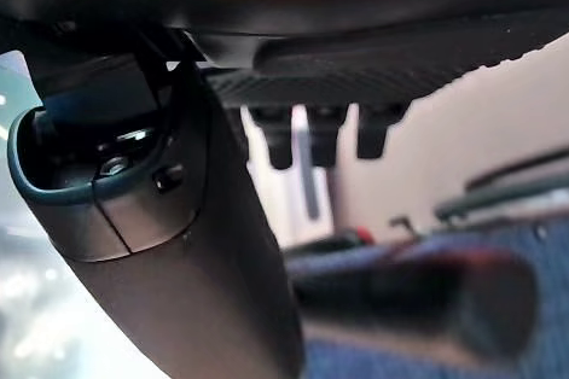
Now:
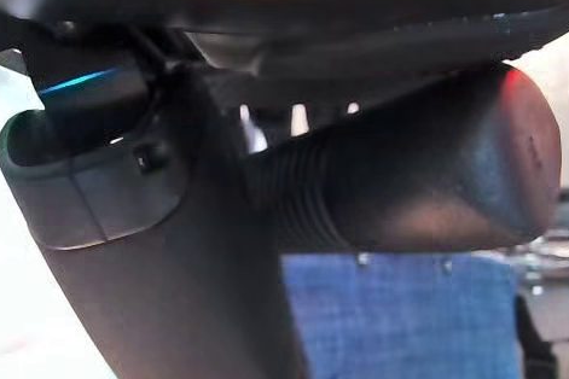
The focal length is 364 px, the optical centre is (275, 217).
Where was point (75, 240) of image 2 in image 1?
moved
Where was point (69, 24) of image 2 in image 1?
on the gripper
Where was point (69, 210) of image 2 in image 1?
moved
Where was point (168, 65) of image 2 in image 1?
on the gripper
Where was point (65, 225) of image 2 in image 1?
moved
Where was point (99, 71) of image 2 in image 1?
moved
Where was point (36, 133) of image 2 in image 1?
on the gripper
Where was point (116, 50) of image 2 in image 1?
on the gripper
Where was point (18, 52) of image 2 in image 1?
on the gripper
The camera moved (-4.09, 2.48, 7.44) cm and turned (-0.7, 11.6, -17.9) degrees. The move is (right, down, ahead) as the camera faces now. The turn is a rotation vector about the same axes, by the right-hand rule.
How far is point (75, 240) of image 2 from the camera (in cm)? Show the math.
Same point in image 1: it moved, so can't triangulate
Estimated depth ≈ 5.8 cm
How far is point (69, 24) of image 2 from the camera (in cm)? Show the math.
Same point in image 1: it moves with the camera, so can't triangulate
Estimated depth ≈ 5.2 cm
